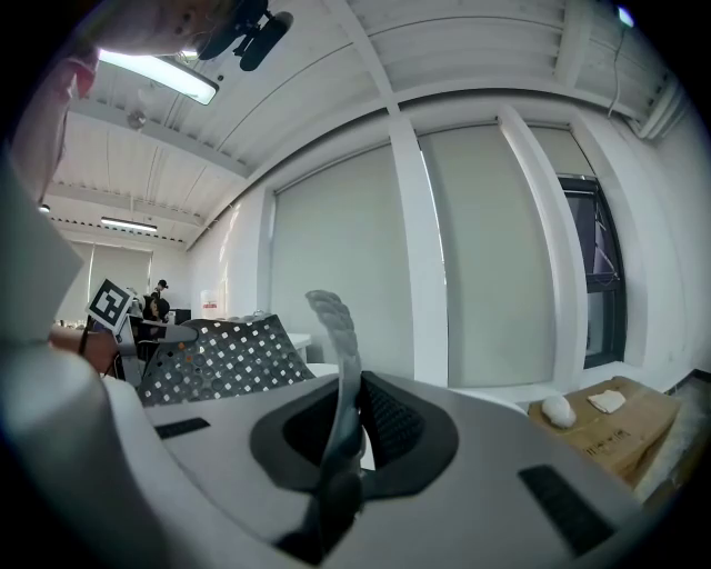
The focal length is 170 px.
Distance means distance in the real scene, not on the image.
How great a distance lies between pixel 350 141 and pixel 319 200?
0.663 m

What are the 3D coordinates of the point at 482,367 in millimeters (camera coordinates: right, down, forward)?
(831, 526, 917)

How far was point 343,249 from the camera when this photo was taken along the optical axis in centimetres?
142.8

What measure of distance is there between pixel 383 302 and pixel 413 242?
0.485 meters

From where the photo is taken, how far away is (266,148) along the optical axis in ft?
4.930

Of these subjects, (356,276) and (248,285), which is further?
(248,285)

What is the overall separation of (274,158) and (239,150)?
518mm

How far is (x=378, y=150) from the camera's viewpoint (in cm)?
133.9

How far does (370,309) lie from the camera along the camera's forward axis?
4.244ft

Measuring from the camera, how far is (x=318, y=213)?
158.4 cm

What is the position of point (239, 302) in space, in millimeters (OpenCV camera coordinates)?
(-1490, 180, 1860)

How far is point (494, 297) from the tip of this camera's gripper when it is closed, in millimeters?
1212

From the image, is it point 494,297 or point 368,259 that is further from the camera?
point 368,259

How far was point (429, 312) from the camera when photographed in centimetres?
97.5

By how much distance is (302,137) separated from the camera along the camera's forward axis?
1347 mm

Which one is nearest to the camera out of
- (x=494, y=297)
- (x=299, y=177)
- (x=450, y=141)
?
(x=494, y=297)

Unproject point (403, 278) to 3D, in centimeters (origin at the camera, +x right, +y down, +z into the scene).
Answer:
(33.0, -7.3, 119.8)

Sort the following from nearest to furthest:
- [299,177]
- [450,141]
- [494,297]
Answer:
[494,297]
[450,141]
[299,177]

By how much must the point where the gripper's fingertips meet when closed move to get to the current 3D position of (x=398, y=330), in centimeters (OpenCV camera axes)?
(29.8, 25.4, 108.6)

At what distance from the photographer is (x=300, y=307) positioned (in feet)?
5.256

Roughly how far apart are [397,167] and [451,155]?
48.7cm

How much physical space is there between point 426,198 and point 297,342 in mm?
1387

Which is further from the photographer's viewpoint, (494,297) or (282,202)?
(282,202)

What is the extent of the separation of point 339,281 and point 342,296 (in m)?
0.128

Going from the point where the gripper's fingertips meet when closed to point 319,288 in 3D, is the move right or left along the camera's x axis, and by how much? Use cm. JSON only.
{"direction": "left", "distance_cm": 34.7}

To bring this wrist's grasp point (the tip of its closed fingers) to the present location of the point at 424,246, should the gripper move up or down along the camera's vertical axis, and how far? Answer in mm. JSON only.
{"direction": "up", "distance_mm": 321}

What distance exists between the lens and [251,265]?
1.772 m
